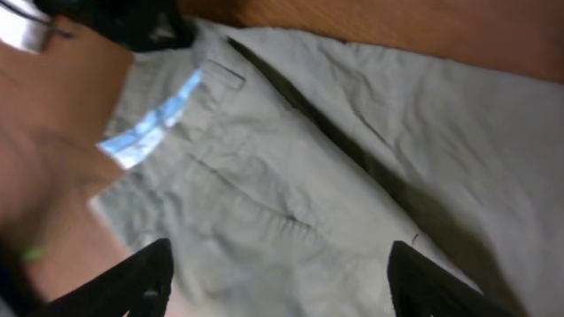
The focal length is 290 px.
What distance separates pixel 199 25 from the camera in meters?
0.316

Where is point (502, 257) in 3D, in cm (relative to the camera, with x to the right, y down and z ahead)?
(18.7, 8.4, 24.3)

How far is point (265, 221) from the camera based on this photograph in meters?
0.294

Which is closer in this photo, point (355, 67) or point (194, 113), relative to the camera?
point (355, 67)

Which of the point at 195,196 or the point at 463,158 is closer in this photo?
the point at 463,158

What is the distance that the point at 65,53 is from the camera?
36.3cm

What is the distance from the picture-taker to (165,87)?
12.81 inches

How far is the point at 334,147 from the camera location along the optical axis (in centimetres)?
27.6

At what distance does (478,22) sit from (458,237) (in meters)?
0.189

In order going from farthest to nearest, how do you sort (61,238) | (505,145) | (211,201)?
(61,238), (211,201), (505,145)

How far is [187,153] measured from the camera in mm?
317

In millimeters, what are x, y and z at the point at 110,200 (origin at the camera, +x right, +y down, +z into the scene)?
(-204, 50, 342)

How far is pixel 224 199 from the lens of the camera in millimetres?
305

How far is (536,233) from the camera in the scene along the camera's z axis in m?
0.238

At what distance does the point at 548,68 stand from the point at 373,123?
0.475 ft

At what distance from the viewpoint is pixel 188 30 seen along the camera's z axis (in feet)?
0.984

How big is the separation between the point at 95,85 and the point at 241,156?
21.1cm

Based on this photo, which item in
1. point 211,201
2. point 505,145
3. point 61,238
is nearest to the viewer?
point 505,145

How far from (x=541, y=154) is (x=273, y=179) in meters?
0.232

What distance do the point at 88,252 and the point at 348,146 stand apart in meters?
0.332

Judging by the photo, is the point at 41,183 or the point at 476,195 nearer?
the point at 476,195

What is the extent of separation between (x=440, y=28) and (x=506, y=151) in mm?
122

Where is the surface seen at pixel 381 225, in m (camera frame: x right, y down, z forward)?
(0.090, 0.061, 0.261)
